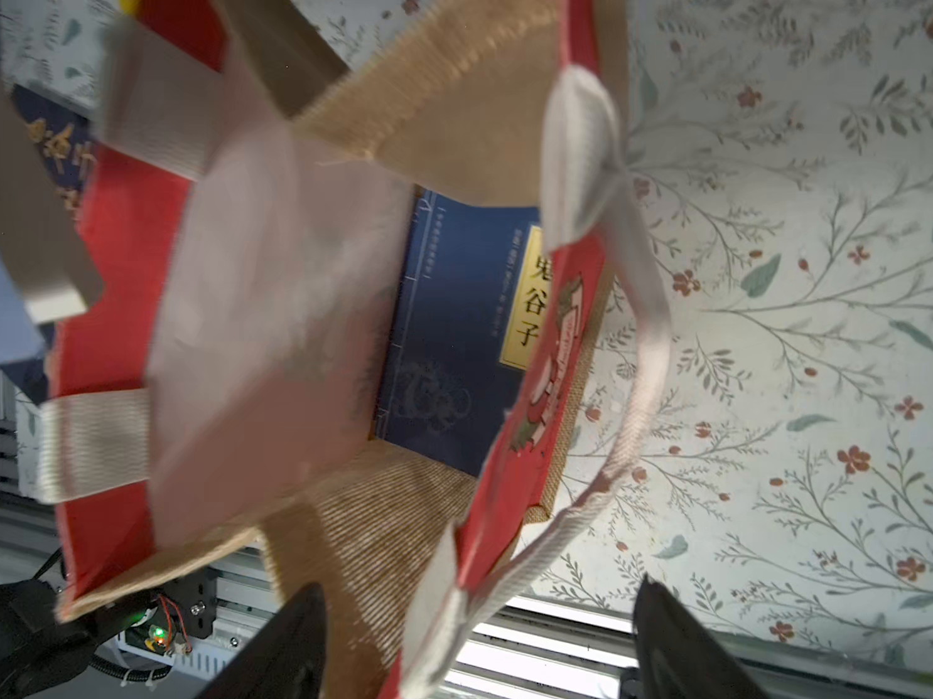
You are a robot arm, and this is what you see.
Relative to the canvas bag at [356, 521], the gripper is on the right.
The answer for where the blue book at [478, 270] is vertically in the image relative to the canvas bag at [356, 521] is up.
